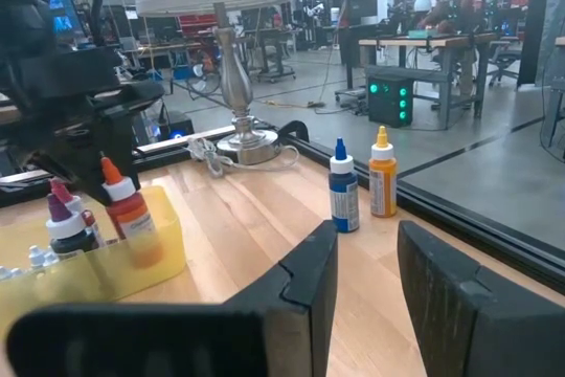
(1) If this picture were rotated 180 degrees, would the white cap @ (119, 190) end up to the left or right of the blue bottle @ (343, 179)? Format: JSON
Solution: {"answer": "right"}
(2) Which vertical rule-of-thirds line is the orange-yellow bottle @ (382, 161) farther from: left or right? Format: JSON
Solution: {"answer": "left"}
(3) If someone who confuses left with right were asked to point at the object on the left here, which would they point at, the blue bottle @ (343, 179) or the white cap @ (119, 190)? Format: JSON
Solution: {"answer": "the blue bottle"}
